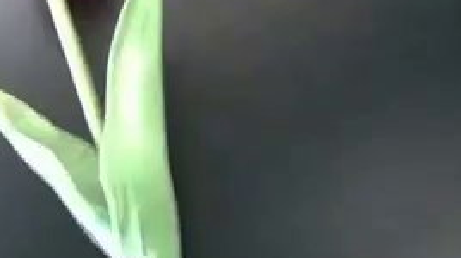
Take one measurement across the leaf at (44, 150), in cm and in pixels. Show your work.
Actual size ≈ 1.4 cm
Endpoints: (28, 164), (65, 133)
Apparent size = √((65 - 28)² + (164 - 133)²) = 48 px
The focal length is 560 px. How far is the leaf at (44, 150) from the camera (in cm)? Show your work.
Depth = focal length × actual size / apparent size = 560 × 1.4 / 48 = 16.3 cm
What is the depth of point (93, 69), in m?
0.175
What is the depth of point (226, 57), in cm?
17.2
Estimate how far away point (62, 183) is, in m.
0.156
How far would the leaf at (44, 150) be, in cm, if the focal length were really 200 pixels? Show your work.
Depth = focal length × actual size / apparent size = 200 × 1.4 / 48 = 5.8 cm
